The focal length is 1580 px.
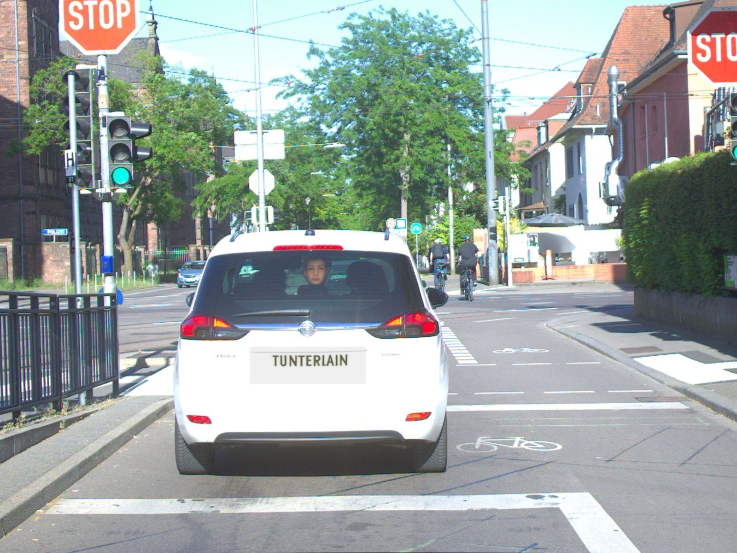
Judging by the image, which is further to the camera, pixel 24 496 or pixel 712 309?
pixel 712 309

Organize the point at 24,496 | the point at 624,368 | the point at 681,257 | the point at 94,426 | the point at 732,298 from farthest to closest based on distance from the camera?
the point at 681,257
the point at 732,298
the point at 624,368
the point at 94,426
the point at 24,496

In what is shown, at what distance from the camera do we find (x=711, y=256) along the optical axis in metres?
22.2

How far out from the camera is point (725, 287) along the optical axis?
21.9 m

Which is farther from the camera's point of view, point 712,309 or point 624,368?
point 712,309

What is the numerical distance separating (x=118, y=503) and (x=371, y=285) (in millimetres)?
2023

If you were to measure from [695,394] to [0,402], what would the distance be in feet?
25.3

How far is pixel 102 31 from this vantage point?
1796cm

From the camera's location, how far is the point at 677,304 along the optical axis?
25856 millimetres

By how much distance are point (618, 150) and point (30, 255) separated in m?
29.6

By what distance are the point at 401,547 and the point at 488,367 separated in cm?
1164

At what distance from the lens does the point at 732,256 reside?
21626 mm

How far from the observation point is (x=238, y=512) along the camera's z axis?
933 centimetres

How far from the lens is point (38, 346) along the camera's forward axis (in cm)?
1191

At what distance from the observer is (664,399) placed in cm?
1550

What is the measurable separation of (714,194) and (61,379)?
1228cm

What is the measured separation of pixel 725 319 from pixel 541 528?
45.7ft

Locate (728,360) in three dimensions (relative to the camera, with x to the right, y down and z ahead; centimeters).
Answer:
(434, 101, 1895)

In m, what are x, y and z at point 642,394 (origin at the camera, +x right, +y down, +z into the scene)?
(2.79, 1.19, 16.04)

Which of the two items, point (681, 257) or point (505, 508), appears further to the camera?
point (681, 257)

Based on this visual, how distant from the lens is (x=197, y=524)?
29.0 feet

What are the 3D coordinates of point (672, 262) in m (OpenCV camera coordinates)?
(4.88, -0.21, 25.27)

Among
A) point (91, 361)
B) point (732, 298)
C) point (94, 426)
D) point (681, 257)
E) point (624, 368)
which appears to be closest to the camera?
point (94, 426)
